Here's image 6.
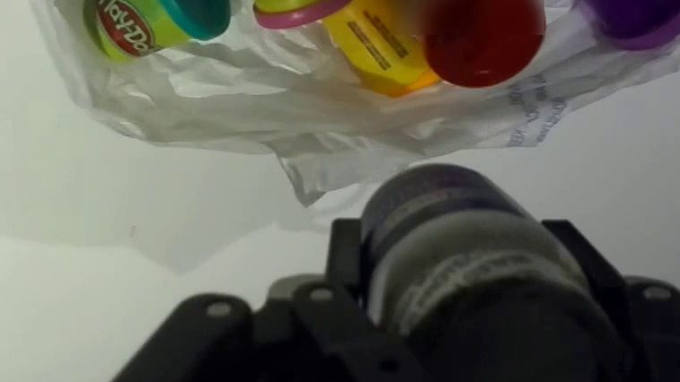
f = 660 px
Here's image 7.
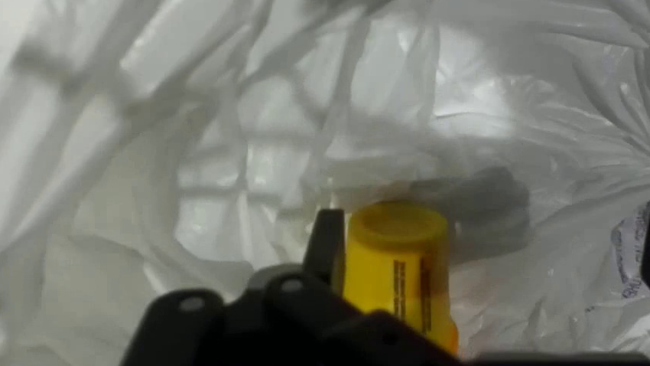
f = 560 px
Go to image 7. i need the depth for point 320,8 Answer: ~18.2 cm.
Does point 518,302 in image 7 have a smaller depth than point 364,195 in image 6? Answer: Yes.
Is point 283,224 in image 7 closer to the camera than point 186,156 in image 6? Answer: Yes.
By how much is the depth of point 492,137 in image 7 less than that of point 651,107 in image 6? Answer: 20.2 cm.
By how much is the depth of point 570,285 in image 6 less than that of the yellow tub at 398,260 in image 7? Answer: 6.6 cm.
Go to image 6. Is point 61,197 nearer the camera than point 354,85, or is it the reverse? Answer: Point 354,85.
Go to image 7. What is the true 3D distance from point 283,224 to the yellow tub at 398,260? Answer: ~4.8 cm.
